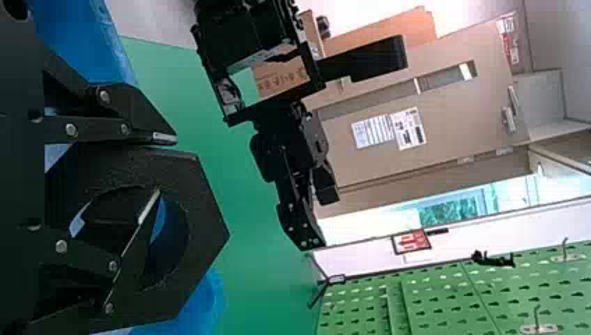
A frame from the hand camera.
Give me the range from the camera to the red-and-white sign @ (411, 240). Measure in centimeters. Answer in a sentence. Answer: I'd say 154 centimeters.
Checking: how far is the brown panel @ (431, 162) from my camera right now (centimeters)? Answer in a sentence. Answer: The depth is 241 centimeters.
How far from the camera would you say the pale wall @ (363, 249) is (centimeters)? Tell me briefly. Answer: Somewhere near 164 centimeters.
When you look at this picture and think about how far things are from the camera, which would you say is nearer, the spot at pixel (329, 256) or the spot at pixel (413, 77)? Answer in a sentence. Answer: The spot at pixel (329, 256) is closer.
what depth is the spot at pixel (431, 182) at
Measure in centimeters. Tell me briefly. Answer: Around 248 centimeters.
